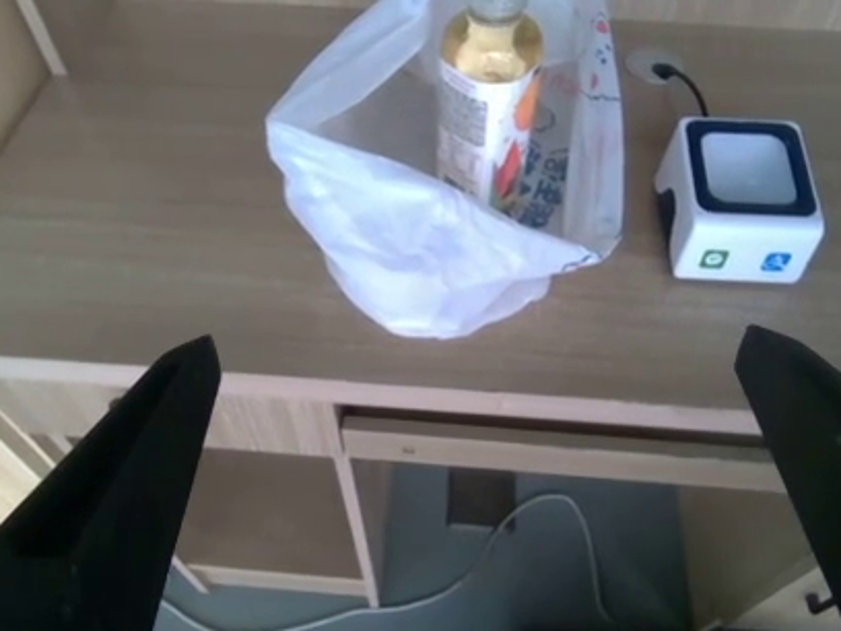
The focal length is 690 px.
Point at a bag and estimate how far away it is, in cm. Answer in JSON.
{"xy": [442, 267], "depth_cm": 42.7}
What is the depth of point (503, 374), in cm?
47.6
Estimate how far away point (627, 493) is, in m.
1.214
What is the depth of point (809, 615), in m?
0.874
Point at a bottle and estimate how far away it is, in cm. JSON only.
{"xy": [491, 50], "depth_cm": 44.7}
